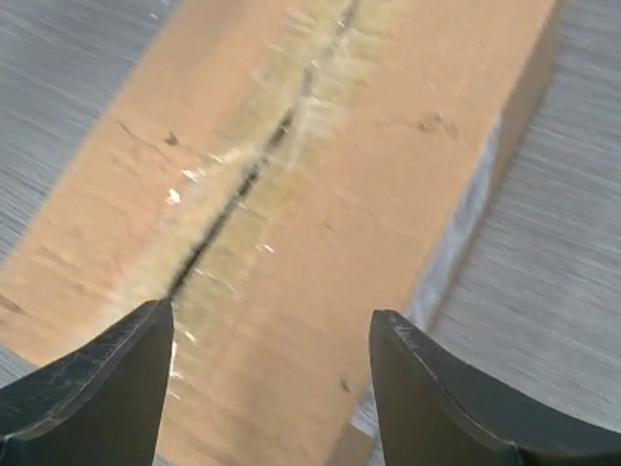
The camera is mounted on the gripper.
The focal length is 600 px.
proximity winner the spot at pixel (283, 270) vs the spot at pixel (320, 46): the spot at pixel (283, 270)
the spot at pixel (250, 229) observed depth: 235mm
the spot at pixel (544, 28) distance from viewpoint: 248mm
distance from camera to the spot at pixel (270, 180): 244mm
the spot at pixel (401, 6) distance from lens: 263mm
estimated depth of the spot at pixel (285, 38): 273mm
